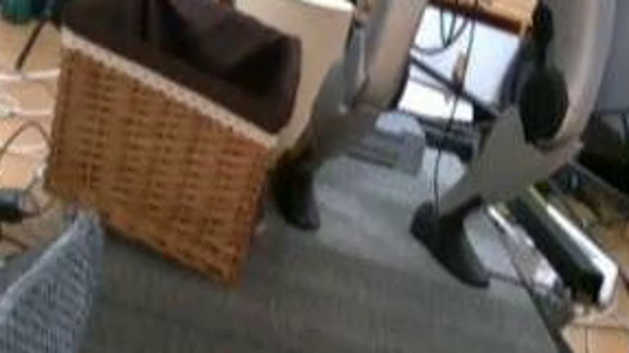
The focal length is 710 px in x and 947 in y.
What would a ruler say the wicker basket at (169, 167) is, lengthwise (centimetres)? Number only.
29.3
